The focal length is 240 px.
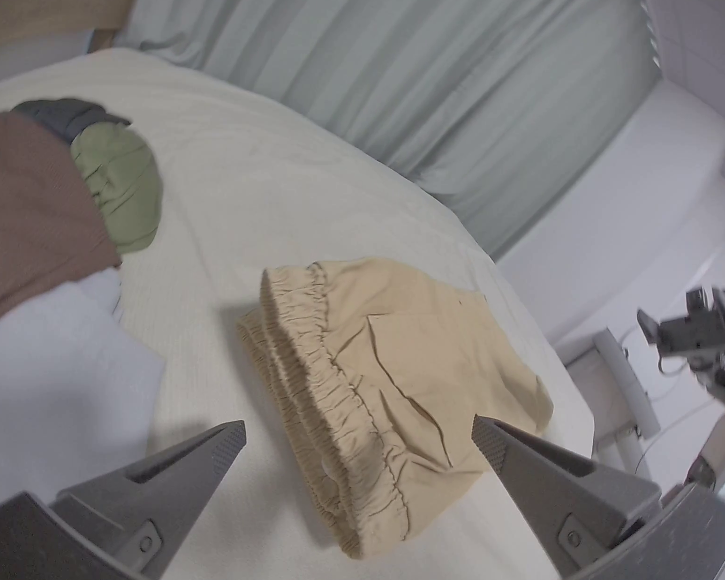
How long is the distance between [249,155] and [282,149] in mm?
124

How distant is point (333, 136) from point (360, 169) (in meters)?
0.351

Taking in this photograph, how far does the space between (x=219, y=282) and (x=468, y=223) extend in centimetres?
178.3

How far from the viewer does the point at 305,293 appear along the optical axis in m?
0.129

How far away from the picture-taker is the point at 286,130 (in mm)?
570

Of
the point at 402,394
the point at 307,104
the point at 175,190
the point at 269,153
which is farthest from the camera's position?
the point at 307,104

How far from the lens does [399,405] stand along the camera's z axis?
0.440ft

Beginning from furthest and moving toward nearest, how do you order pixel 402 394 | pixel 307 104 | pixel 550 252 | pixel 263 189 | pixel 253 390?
1. pixel 550 252
2. pixel 307 104
3. pixel 263 189
4. pixel 402 394
5. pixel 253 390

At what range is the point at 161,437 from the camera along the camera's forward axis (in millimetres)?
85

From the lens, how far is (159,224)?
0.162 meters

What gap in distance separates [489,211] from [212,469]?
1.911 metres

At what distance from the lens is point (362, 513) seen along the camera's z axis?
0.084m

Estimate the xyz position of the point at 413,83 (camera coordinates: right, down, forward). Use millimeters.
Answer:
(245, -965, 925)

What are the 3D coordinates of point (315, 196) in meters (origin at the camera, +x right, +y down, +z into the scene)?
(-0.073, -0.146, 0.364)

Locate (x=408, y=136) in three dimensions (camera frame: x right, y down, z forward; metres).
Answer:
(0.237, -0.790, 1.127)

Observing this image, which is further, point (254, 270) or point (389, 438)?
point (254, 270)

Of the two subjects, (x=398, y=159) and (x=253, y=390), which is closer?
(x=253, y=390)

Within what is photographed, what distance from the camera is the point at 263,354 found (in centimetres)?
14.1

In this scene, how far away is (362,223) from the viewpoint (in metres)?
0.404

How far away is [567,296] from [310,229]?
228.5 cm

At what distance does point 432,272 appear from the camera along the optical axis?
447 millimetres

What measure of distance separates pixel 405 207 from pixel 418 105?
0.767m

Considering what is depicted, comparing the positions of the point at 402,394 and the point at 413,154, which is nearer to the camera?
the point at 402,394
